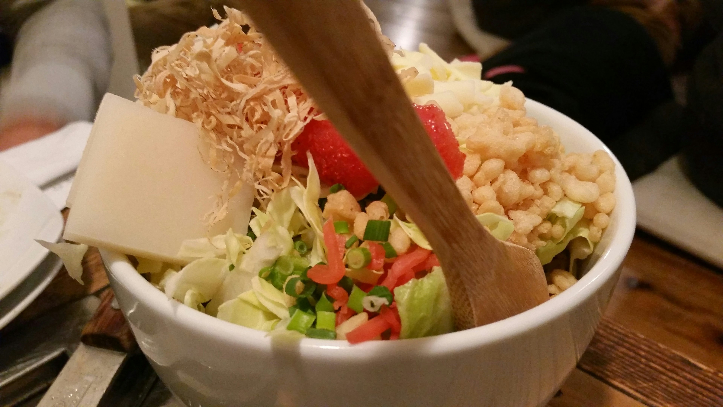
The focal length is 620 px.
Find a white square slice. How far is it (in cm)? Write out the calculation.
Location: (147, 184)
Opposite edges: (86, 150), (244, 232)
Size in pixels = sqrt((244 - 86)^2 + (232 - 150)^2) = 178 px
Physical size: about 5.9 cm
Distance = focal length * physical size / size in pixels = 620 * 5.9 / 178 = 20.6 cm
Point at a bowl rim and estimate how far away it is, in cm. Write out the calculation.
Location: (408, 345)
Opposite edges: (111, 279), (621, 261)
Size in pixels = sqrt((621 - 111)^2 + (279 - 261)^2) = 510 px
Physical size: about 14.1 cm
Distance = focal length * physical size / size in pixels = 620 * 14.1 / 510 = 17.1 cm
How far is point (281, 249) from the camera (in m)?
0.20
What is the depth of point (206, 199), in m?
0.22
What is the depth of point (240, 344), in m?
0.17
